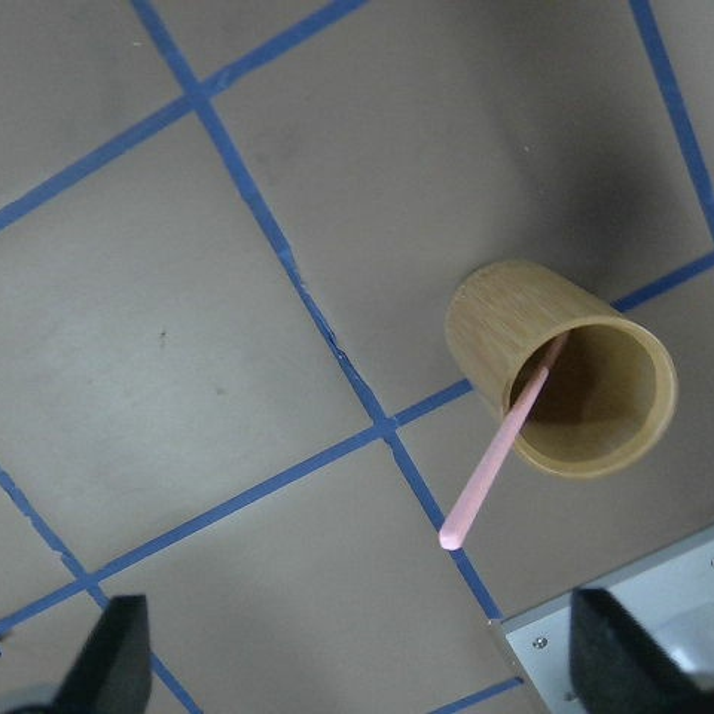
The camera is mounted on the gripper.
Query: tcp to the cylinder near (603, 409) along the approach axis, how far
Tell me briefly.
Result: About 0.207 metres.
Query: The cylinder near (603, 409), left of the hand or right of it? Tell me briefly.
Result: It's right for the cylinder near (603, 409).
